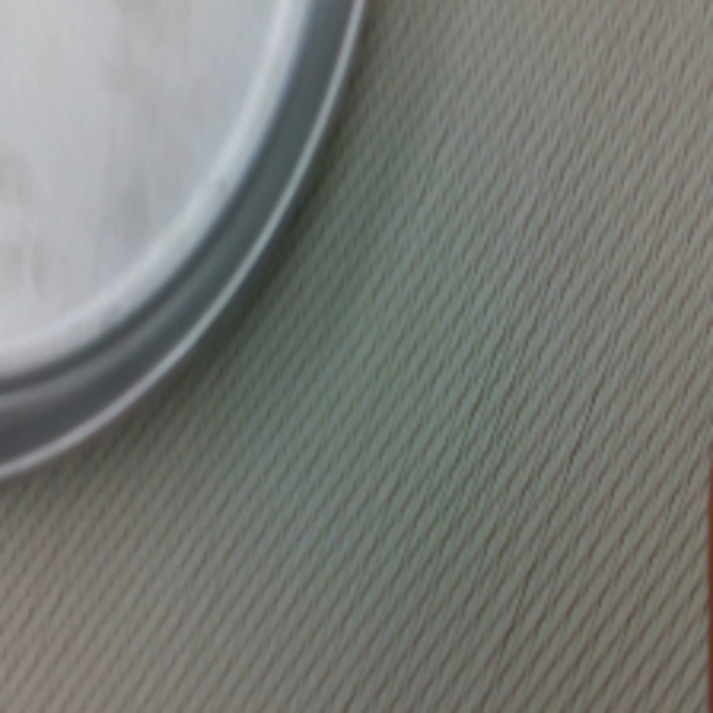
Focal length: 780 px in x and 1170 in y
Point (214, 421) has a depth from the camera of 14.5 cm.
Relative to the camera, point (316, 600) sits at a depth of 14.1 cm.
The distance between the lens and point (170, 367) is 13.8 cm.
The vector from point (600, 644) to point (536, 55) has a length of 7.1 cm.
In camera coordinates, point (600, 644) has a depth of 13.7 cm.
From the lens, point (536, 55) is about 14.5 cm away.
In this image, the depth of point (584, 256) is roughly 14.2 cm.
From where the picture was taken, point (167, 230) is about 14.5 cm away.
